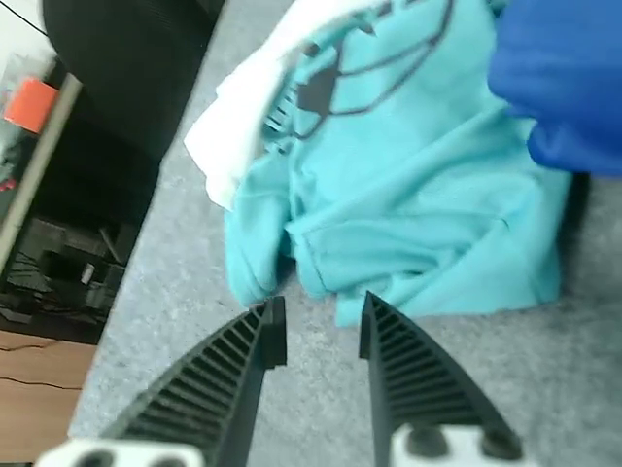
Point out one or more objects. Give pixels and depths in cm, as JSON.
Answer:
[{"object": "teal shirt", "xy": [407, 195], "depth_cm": 20.2}]

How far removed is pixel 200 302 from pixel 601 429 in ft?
0.852

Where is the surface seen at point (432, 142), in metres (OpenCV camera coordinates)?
(0.057, -0.042, 0.201)

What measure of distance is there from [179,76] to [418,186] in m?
0.537

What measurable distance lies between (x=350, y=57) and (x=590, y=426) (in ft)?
0.624

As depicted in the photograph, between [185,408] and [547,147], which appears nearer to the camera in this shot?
[185,408]

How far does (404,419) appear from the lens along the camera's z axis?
83mm

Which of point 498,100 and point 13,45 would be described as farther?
point 13,45

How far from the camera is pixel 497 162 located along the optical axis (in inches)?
7.39

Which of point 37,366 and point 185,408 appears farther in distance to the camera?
point 37,366

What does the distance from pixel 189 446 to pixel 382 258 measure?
0.150 meters

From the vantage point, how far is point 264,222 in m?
0.267

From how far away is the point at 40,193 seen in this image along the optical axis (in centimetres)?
93.1

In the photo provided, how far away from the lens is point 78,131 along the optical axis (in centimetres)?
101.7

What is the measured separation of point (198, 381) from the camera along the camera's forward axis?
95mm

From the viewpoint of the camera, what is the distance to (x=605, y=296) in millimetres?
166

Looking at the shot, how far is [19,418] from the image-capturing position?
38.34 inches

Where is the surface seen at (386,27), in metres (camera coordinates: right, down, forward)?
(0.037, -0.099, 0.211)
